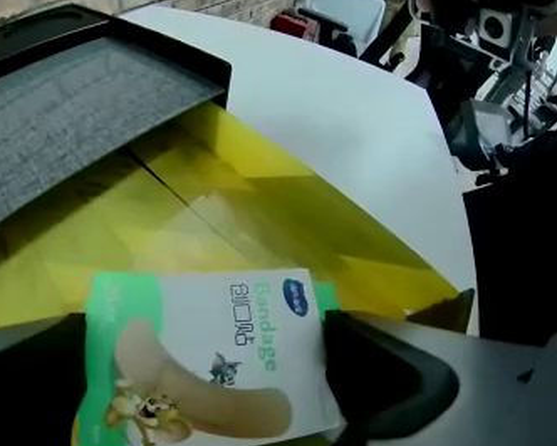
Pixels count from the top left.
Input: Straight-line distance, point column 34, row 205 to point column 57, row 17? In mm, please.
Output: 209
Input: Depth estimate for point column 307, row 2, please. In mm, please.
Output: 1470
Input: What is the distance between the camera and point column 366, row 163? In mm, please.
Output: 255
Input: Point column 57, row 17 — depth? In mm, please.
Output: 142
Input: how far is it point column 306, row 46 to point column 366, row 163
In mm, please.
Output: 298
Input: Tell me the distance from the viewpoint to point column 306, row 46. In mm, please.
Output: 404
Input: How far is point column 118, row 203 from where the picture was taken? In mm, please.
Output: 145
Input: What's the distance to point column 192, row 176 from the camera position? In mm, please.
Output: 173
